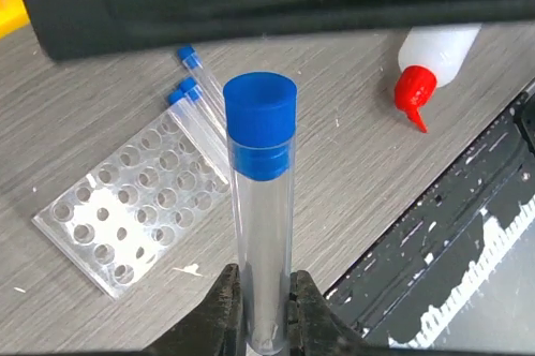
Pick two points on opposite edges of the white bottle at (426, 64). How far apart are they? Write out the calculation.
True size ~ 5.7 cm
Edges: (399, 51), (453, 78)
Size in the image = sqrt((453 - 399)**2 + (78 - 51)**2) = 60 px
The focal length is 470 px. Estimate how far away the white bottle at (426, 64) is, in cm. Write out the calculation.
Depth = focal length * true size / size in the image = 470 * 5.7 / 60 = 44.6 cm
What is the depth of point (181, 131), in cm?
36.1
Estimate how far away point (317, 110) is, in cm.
42.3
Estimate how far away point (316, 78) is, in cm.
42.3
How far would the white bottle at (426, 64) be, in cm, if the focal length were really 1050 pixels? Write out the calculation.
Depth = focal length * true size / size in the image = 1050 * 5.7 / 60 = 99.8 cm
